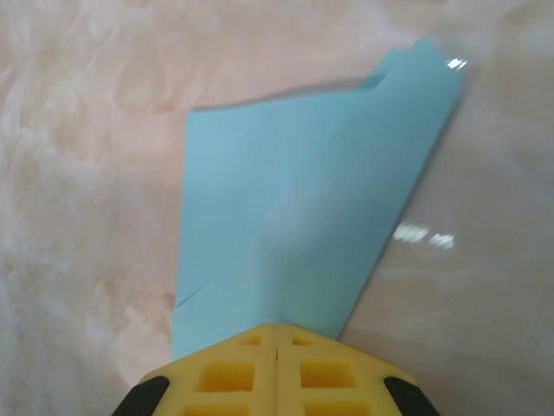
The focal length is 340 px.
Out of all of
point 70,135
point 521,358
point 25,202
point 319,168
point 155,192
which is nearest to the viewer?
point 521,358

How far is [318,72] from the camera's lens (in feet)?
0.297

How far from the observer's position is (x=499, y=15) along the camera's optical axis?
0.229 ft

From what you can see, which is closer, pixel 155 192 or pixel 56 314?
pixel 155 192

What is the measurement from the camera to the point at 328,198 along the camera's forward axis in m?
0.087

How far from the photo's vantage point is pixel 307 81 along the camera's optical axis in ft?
0.302

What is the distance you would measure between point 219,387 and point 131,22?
0.438ft

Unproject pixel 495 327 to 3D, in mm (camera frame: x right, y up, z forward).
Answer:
(45, -24, 70)

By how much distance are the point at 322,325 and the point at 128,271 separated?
0.083 metres

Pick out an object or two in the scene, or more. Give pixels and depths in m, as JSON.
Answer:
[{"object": "turquoise paper", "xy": [302, 208], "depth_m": 0.090}, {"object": "pale marbled table", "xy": [86, 130], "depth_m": 0.147}]

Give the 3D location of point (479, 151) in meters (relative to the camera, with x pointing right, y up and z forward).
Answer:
(0.043, 0.013, 0.072)

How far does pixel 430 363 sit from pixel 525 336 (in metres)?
0.020

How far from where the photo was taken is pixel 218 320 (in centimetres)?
10.7

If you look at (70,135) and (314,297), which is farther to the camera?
(70,135)

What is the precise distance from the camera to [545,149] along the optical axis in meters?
0.066

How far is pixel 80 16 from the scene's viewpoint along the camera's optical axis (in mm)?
149

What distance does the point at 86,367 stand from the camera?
0.484 ft

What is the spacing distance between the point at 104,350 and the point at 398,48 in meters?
0.152
